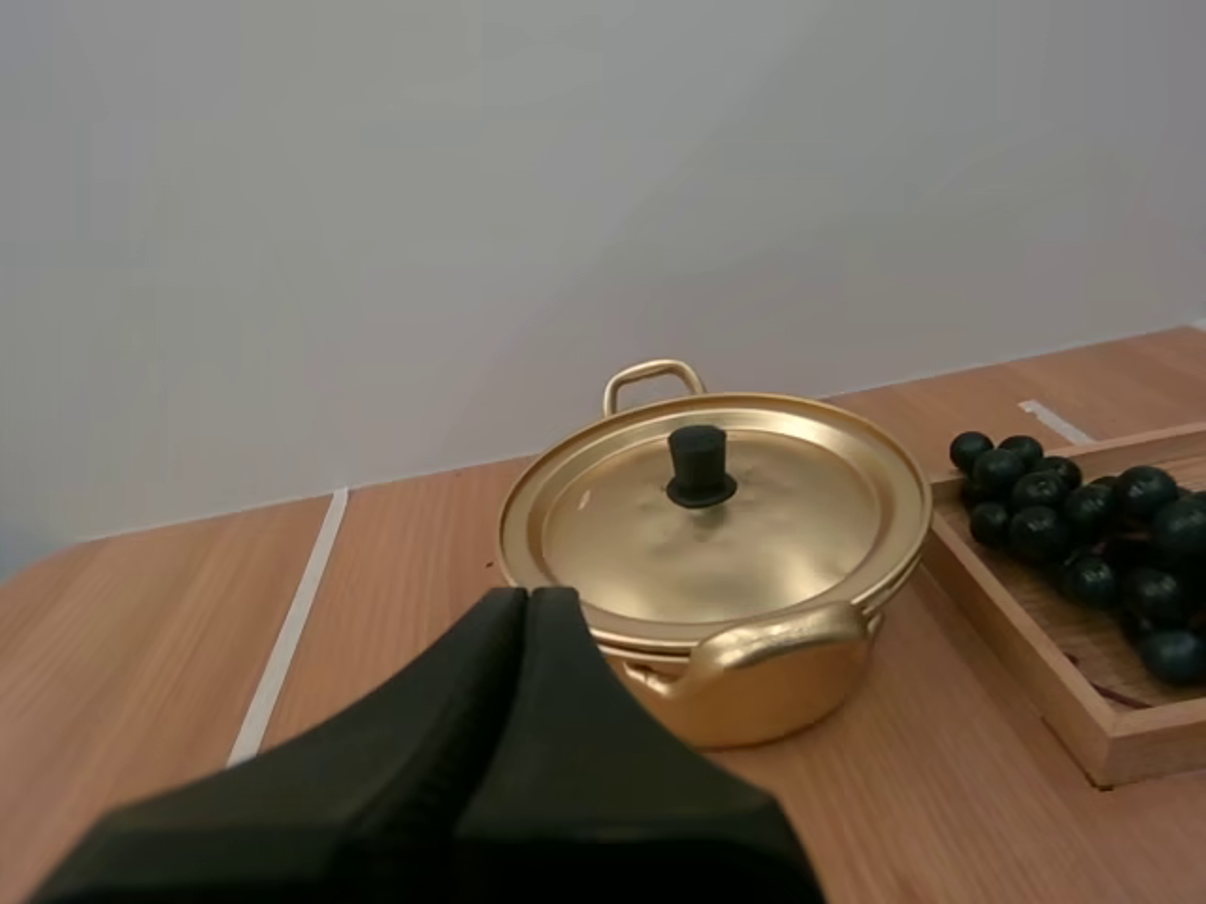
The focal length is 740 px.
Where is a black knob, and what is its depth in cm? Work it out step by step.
Pixel: (698, 466)
Edges: (700, 424), (700, 507)
Span in pixels = 507 - 424 = 83 px
Physical span ~ 3.2 cm
Depth = focal length * physical span / span in pixels = 740 * 3.2 / 83 = 28.5 cm
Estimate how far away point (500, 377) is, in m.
0.481
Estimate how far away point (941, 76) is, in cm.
42.2
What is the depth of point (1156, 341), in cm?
51.1
